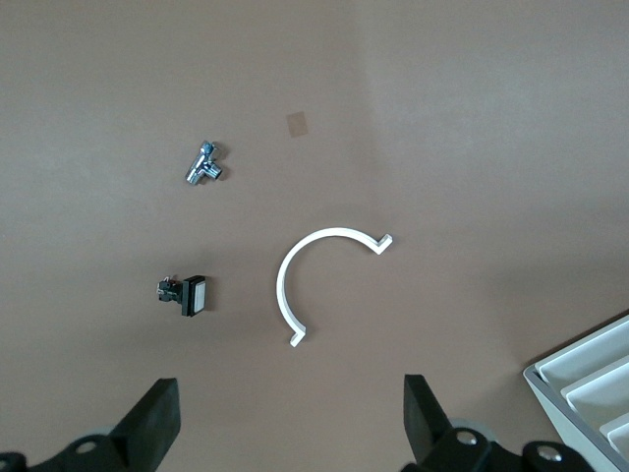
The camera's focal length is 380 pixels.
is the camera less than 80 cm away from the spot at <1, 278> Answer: yes
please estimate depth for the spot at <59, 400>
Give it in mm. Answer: ~566 mm
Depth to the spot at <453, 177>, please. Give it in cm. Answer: ~49.7 cm
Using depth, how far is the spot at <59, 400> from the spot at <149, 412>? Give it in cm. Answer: ~58.2 cm
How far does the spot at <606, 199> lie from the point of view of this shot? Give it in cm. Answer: ~49.4 cm
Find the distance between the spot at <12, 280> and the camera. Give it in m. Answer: ~0.541 m
